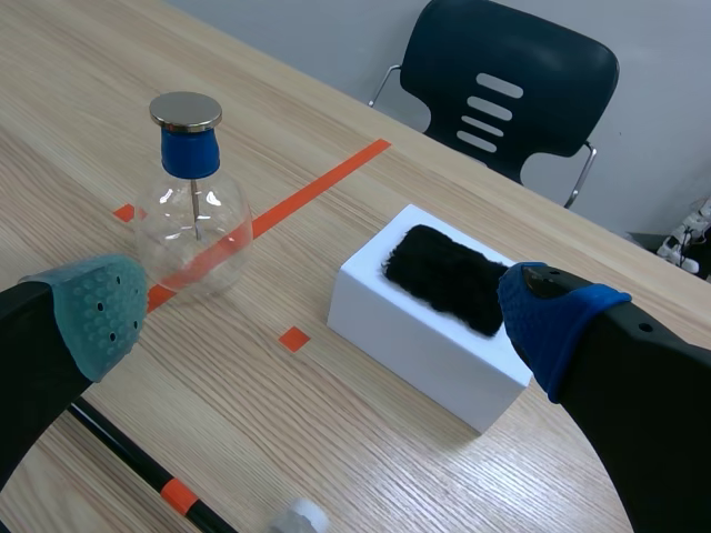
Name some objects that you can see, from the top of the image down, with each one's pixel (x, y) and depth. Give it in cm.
1. dark blue chair: [500, 86], 100.5 cm
2. clear glass bottle: [192, 221], 32.5 cm
3. black fuzzy cloth: [454, 279], 33.2 cm
4. white box: [474, 376], 31.0 cm
5. black rod: [200, 510], 25.4 cm

